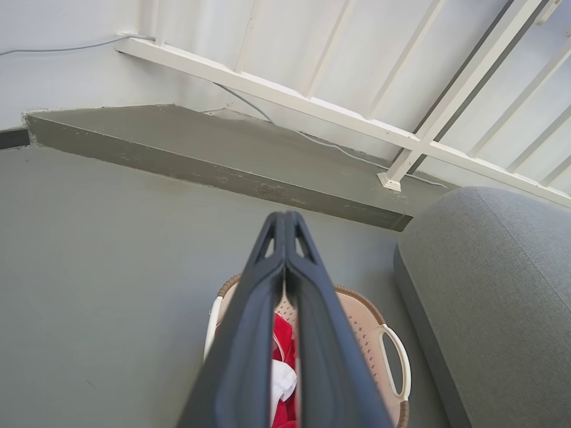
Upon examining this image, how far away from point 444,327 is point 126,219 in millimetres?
665

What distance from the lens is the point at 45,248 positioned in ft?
1.625

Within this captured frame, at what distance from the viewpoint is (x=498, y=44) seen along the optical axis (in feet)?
2.349

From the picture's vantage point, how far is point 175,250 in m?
0.598

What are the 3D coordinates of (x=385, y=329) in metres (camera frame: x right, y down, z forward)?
(0.162, 0.188, 0.483)

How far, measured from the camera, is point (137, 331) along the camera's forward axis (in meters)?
0.471

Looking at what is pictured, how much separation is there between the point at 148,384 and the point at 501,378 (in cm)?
52.8

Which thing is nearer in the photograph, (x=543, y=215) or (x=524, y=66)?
(x=543, y=215)

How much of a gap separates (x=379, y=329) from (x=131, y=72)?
798 millimetres

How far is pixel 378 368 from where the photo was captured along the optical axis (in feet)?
1.512

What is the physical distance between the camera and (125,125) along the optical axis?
2.284ft

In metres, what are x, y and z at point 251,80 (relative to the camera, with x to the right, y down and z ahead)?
(-0.086, -0.338, 0.719)

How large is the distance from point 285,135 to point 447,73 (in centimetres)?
60.2

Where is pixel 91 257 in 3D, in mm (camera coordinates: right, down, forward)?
(-359, 81, 519)

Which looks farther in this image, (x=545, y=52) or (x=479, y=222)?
(x=545, y=52)

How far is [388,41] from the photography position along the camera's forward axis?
91.2cm

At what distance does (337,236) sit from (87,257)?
59.5 centimetres

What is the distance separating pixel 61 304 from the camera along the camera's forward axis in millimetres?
450

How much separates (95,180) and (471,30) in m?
1.175

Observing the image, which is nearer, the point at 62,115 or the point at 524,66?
the point at 62,115

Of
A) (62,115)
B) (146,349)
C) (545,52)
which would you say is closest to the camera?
(146,349)

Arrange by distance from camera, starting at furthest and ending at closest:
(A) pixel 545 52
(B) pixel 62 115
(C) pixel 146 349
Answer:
(A) pixel 545 52, (B) pixel 62 115, (C) pixel 146 349

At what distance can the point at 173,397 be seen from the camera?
43.1 cm
